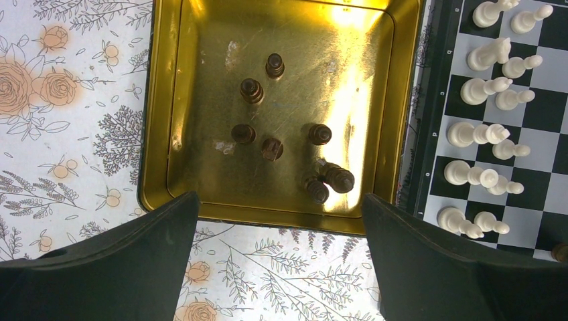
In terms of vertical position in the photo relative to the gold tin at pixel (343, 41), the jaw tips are further down.
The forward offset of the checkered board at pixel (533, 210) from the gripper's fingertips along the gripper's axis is 4cm.
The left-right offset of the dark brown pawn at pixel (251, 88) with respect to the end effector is 2cm to the left.
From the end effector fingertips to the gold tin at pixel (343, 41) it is 15cm.
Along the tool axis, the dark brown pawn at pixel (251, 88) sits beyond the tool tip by 8cm.
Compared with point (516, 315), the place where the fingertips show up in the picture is higher.
